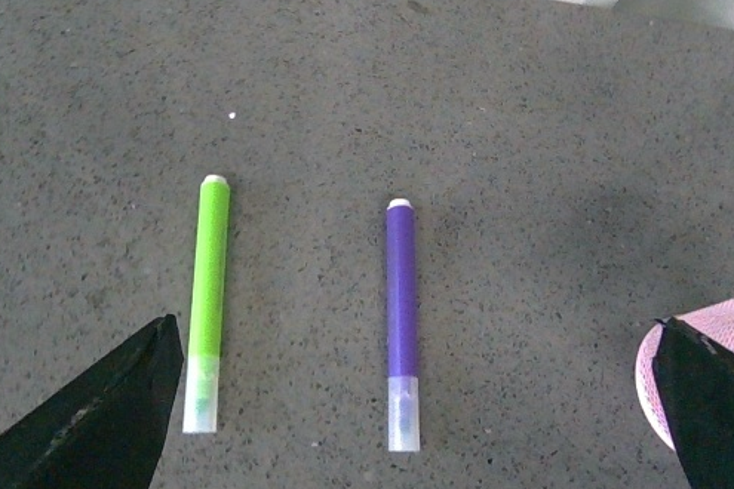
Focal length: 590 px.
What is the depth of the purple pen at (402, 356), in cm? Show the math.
Physical size ≈ 13.1 cm
Edges: (401, 199), (403, 451)
Size in pixels = √((403 − 401)² + (451 − 199)²) = 252 px
Depth = focal length × physical size ÷ size in pixels = 590 × 13.1 ÷ 252 = 30.7 cm
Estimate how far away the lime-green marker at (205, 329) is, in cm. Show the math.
Physical size ≈ 13.0 cm
Edges: (199, 431), (216, 175)
Size in pixels = √((216 − 199)² + (431 − 175)²) = 257 px
Depth = focal length × physical size ÷ size in pixels = 590 × 13.0 ÷ 257 = 29.8 cm
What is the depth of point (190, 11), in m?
0.38
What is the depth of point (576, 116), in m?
0.39
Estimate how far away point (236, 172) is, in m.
0.34
